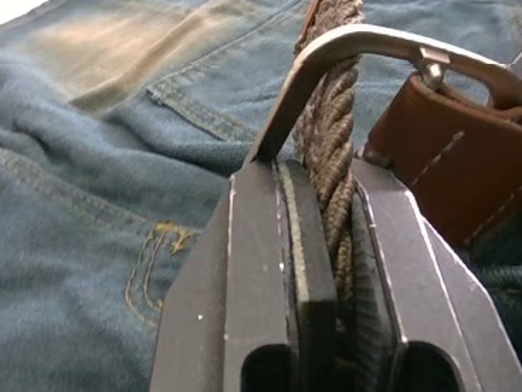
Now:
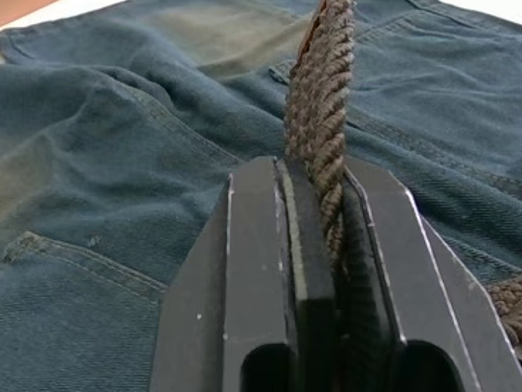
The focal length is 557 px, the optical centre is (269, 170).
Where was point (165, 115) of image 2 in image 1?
[37, 175]
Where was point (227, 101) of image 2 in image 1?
[105, 143]
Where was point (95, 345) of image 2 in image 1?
out of view
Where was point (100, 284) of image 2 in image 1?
out of view
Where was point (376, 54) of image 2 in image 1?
[281, 46]
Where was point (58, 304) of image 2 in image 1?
out of view
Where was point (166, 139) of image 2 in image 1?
[41, 210]
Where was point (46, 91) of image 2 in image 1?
out of view
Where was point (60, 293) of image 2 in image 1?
out of view
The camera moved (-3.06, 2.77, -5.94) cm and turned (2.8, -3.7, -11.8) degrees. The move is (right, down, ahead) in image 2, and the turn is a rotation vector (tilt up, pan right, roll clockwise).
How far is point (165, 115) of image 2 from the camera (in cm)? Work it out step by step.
In image 1: (37, 175)
Lens distortion: small
Without the rotation = (37, 175) rotated by (-2.8, 3.7, 11.8) degrees = (79, 159)
Shift in x = 79 − 165 = -86 px
Pixels from centre = 79 − 269 = -190 px
Depth = (focal length × move right − pixels from centre × move ahead) / shift = (557 × (-3.06) − (-190) × (-5.94)) / (-86) = (-1704.42 − 1128.6) / (-86) = -2833.02 / (-86) = 32.9 cm
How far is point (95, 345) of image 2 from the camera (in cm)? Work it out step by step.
In image 1: out of view, so can't triangulate
Depth by eye ≈ 21.1 cm
